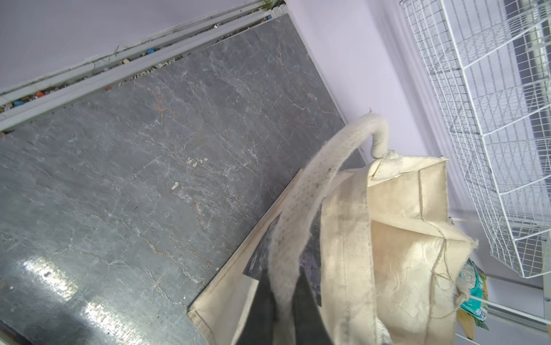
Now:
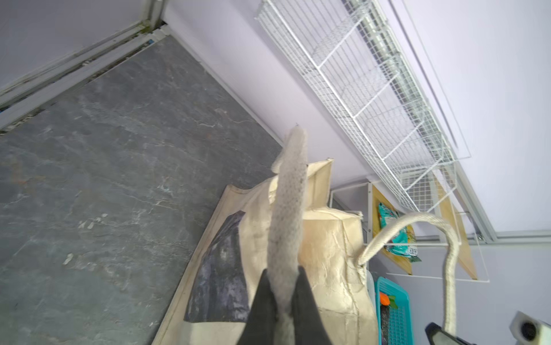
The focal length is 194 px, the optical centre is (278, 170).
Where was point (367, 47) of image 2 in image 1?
[517, 60]
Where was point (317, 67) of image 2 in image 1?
[462, 68]
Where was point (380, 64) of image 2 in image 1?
[528, 83]
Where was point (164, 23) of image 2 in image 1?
[284, 3]
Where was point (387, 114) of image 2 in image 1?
[508, 146]
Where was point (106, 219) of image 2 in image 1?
[206, 163]
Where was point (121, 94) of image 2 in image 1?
[239, 58]
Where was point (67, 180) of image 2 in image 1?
[187, 120]
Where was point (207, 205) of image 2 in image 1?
[281, 182]
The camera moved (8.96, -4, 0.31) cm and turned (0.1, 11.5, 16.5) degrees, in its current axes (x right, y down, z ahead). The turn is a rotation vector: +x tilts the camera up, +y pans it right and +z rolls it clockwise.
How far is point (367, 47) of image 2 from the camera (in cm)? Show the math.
In image 1: (517, 60)
Lens distortion: small, but non-square pixels can throw off triangulation
Depth ≈ 41.1 cm
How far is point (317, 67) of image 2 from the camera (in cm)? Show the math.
In image 1: (462, 68)
Lens distortion: small, but non-square pixels can throw off triangulation
Depth ≈ 31.0 cm
